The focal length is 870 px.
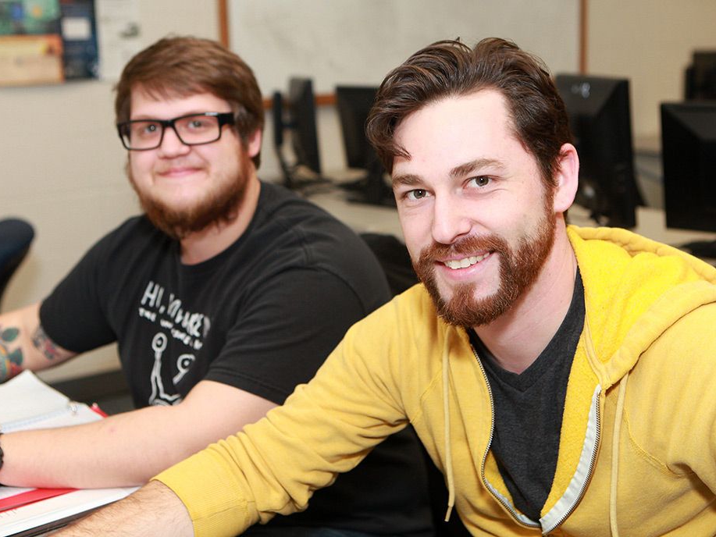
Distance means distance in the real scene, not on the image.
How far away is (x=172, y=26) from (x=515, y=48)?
2.77 meters

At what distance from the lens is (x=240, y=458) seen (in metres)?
1.23

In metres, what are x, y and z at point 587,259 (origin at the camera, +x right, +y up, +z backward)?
(0.30, 0.01, -1.14)

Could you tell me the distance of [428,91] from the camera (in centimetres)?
111

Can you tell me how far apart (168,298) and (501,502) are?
0.81m

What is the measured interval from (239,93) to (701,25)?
415 centimetres

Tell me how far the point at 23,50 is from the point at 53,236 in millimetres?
742

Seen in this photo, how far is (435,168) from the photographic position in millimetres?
1084

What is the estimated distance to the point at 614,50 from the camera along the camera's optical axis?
15.7ft

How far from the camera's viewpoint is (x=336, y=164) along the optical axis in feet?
14.3

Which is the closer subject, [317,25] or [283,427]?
[283,427]

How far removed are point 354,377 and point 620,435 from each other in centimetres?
40

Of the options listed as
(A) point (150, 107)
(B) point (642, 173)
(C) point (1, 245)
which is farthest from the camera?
(B) point (642, 173)

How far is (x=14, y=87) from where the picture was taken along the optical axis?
340cm

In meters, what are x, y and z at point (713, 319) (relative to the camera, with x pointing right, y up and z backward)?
(0.40, -0.06, -0.98)

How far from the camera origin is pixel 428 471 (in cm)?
168

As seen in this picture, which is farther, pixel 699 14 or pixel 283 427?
pixel 699 14

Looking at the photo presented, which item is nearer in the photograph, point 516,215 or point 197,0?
point 516,215

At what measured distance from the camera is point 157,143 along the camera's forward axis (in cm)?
168

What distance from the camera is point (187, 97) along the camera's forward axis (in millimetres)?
1664

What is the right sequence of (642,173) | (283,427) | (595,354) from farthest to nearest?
(642,173), (283,427), (595,354)

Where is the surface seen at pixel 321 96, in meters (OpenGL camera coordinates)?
(-0.17, 0.82, -4.11)

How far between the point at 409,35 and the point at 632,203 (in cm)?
193
